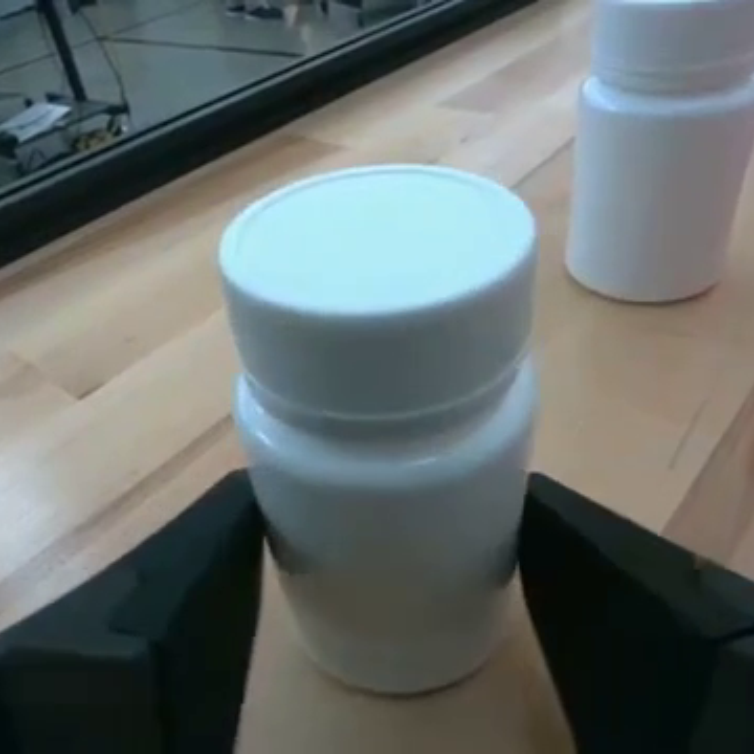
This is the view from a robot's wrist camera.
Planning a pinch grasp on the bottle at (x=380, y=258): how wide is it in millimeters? 34mm
